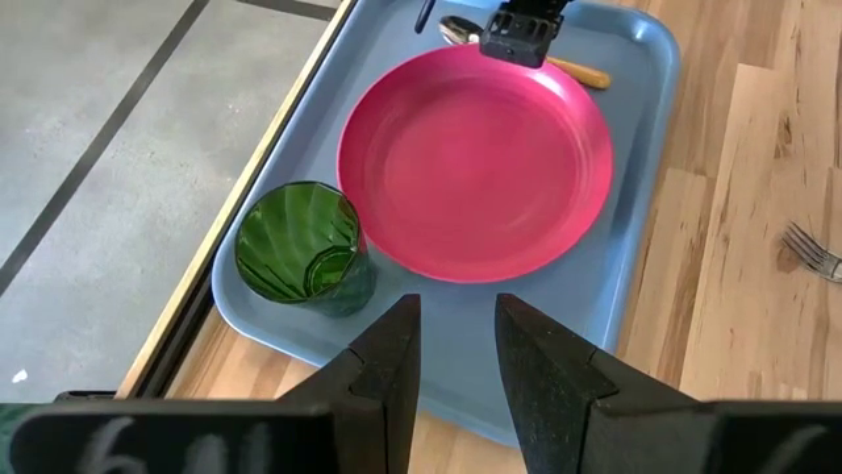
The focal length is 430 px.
* **vertical gripper jog to the spoon seen at (461, 30) in wrist frame:** up by 0.112 m
* **required lateral move for the round pink-red plate seen at (478, 152):** right
* **side offset from the fingertips to the fork seen at (820, 261):** right by 0.330 m
* **forward distance from the gripper tips along the gripper's pointing direction to the round pink-red plate seen at (478, 152):** 0.330 m
